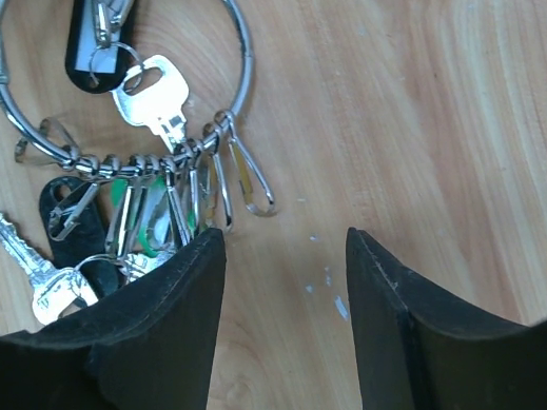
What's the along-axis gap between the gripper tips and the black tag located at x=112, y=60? approximately 2.1 inches
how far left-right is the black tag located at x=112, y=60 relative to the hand 2.2 inches to the left
